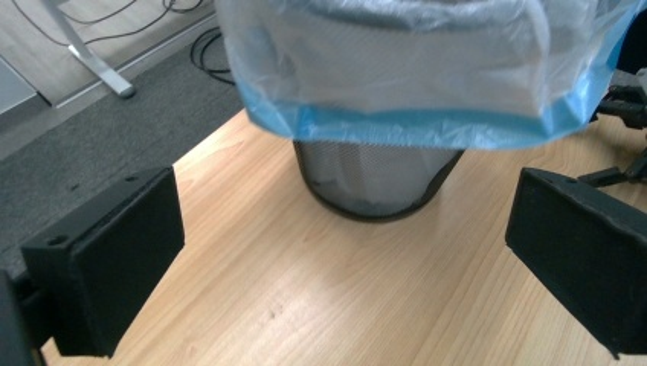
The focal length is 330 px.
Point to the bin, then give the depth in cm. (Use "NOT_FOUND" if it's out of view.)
(382, 183), 32cm
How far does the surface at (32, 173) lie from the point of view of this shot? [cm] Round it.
About 124cm.
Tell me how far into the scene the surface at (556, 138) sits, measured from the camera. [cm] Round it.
About 17cm.
